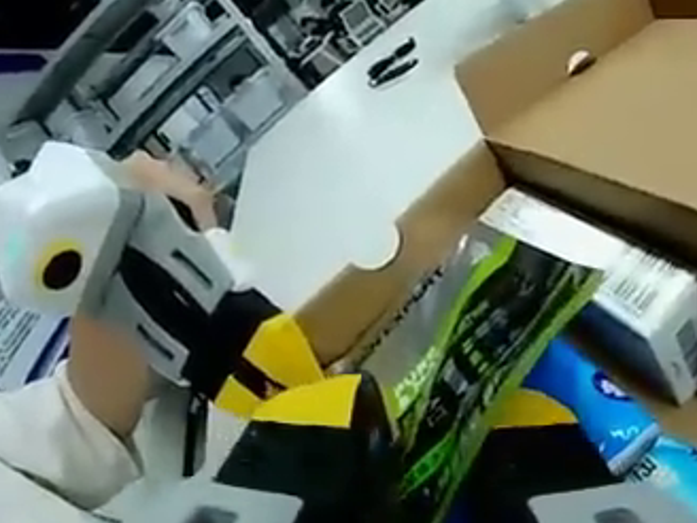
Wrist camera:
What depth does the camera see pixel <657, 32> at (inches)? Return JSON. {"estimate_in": 7.5}
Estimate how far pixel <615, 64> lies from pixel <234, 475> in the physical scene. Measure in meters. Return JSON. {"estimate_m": 0.246}
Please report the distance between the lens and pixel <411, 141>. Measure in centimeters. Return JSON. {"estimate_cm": 55.6}
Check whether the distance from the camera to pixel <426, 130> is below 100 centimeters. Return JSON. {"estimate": true}
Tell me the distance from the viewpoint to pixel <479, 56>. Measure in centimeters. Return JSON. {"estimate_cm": 20.2}
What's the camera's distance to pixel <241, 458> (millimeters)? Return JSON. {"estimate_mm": 80}
